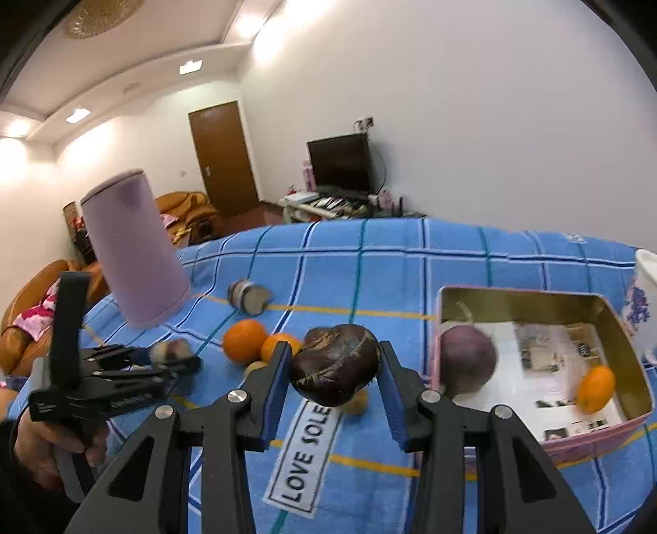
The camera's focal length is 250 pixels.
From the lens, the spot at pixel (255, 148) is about 365.2 centimetres away.
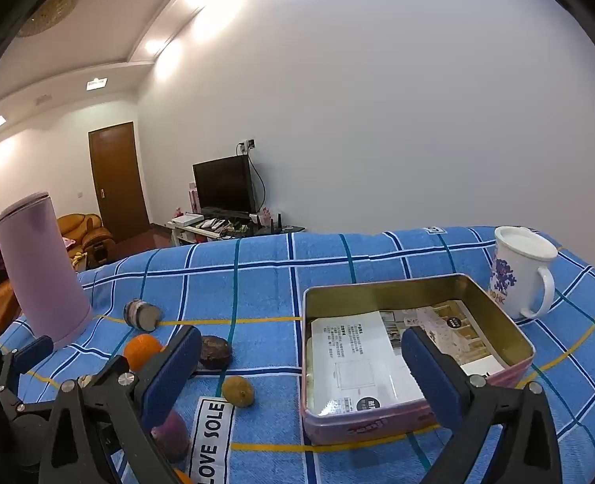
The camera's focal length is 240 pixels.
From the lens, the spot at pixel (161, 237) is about 339.9 centimetres away.
